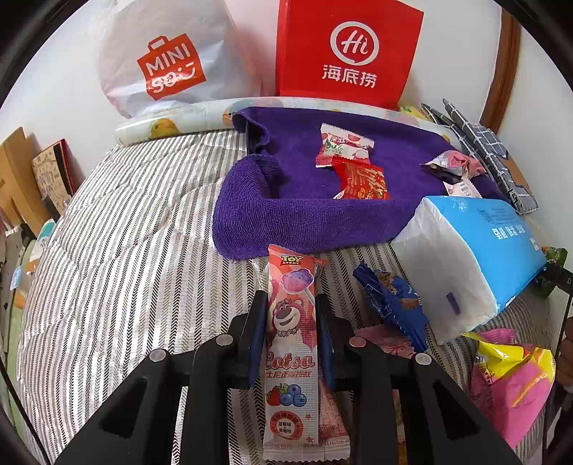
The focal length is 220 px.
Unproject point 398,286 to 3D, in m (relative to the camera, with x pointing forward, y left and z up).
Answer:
(0.111, -0.060, -0.024)

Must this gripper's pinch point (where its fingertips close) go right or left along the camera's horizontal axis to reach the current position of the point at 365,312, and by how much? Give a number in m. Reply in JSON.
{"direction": "right", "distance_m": 0.047}

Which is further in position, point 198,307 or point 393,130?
point 393,130

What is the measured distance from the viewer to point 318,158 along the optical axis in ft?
0.715

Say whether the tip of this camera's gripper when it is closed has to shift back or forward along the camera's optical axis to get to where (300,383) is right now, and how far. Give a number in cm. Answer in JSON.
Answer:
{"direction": "back", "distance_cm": 4.9}

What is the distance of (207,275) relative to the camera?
0.441 ft

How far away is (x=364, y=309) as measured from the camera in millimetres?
128

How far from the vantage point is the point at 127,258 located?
0.134 meters

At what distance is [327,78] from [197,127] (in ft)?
0.723

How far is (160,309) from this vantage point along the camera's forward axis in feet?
0.377

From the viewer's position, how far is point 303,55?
25.1cm

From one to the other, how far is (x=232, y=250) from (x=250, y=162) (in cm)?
6.5

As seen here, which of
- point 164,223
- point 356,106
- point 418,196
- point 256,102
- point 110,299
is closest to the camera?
point 110,299

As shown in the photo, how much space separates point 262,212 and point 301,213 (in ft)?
0.075

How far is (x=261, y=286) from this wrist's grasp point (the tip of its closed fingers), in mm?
20

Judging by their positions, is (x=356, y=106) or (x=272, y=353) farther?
(x=356, y=106)

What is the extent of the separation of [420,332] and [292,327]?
61 mm

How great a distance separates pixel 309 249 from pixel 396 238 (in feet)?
0.234

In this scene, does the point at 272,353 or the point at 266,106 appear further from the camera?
the point at 266,106

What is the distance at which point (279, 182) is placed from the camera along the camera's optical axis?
0.191 m

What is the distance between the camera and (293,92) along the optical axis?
302 millimetres

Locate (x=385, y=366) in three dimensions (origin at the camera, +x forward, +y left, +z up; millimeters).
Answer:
(62, -33, -42)

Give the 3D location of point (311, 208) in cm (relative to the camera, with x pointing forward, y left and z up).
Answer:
(12.9, -1.2, 2.1)

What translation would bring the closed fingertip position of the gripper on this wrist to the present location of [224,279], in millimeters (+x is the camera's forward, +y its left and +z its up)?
(4, 42, 12)

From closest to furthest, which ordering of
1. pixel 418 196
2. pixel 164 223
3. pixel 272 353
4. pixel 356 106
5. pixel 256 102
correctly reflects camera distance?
1. pixel 272 353
2. pixel 164 223
3. pixel 418 196
4. pixel 256 102
5. pixel 356 106

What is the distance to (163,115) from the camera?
232 mm

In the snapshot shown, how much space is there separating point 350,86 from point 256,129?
0.216 m
